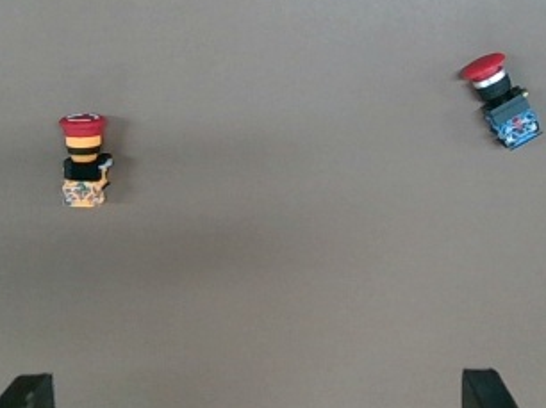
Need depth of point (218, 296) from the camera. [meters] 0.646 meters
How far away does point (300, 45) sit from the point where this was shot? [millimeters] 588 millimeters
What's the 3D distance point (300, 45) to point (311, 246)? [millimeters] 181 millimeters
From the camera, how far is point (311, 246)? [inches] 24.9 inches
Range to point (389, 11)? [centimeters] 57.7 centimeters
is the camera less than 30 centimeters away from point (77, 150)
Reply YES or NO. NO
